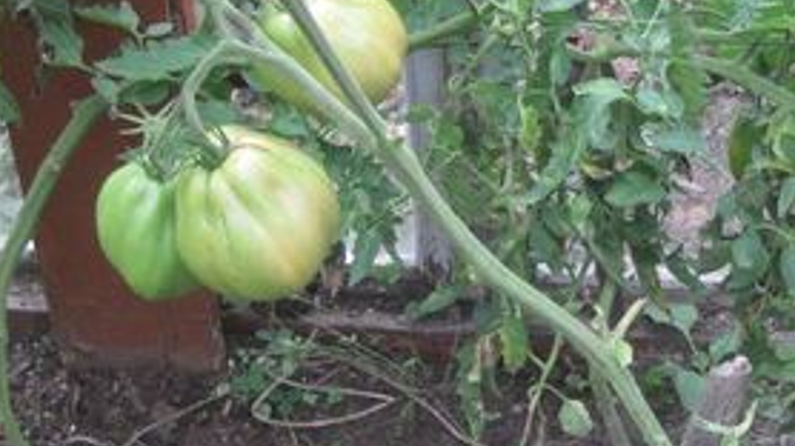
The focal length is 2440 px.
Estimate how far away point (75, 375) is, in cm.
174.1
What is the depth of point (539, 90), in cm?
133.1
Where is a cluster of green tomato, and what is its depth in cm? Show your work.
Position in the image: (253, 175)
Endpoints: (147, 298), (390, 7)
Size in pixels = √((390 − 147)² + (298 − 7)²) = 379 px
Actual size ≈ 17.6 cm
Distance = focal length × actual size ÷ size in pixels = 2440 × 17.6 ÷ 379 = 113.3 cm
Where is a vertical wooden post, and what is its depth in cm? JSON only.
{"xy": [50, 107], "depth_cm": 160.2}
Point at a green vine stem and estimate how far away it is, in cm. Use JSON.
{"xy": [1, 341], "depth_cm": 140.8}
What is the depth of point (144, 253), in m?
1.148
